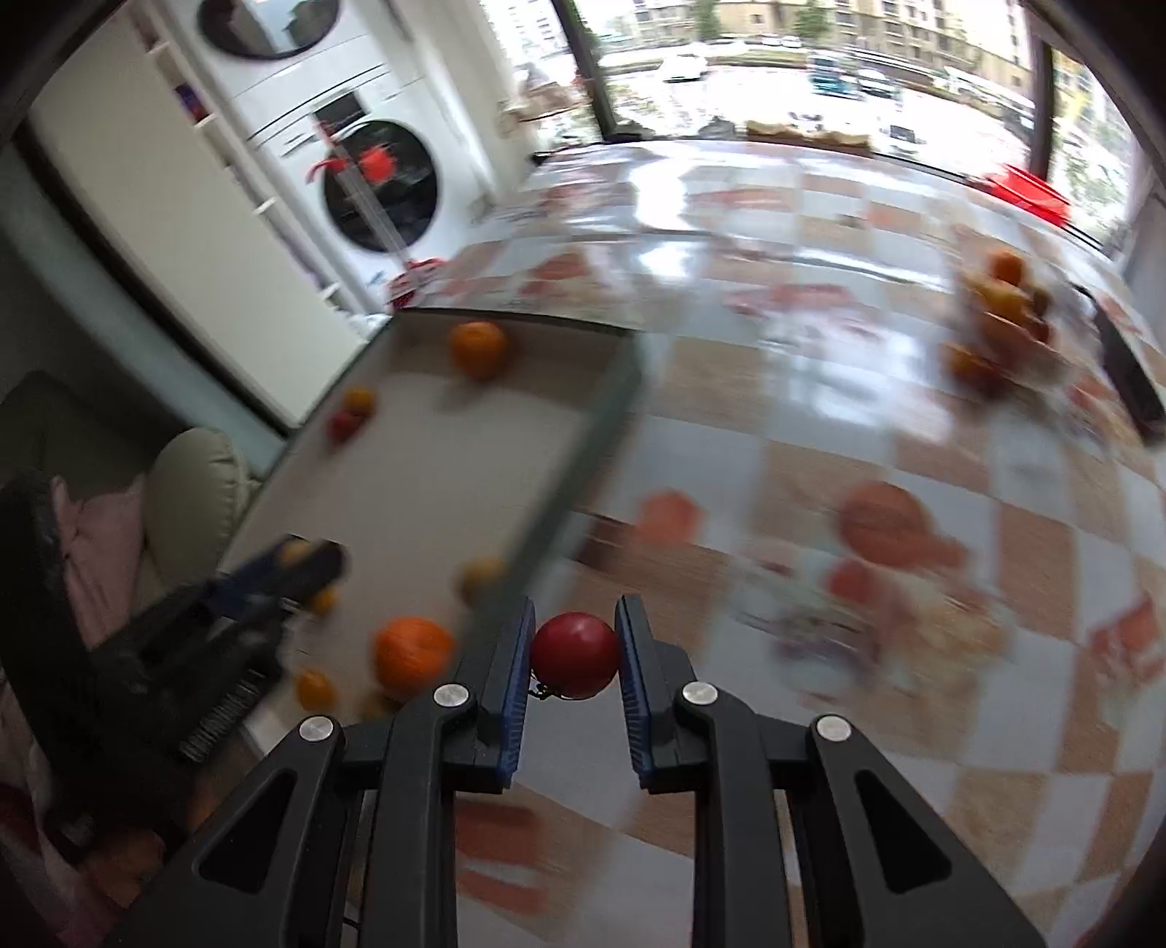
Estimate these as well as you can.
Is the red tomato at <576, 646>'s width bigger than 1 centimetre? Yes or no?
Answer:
Yes.
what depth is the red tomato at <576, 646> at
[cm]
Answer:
About 10.2 centimetres.
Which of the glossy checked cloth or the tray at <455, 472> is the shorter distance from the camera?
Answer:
The glossy checked cloth.
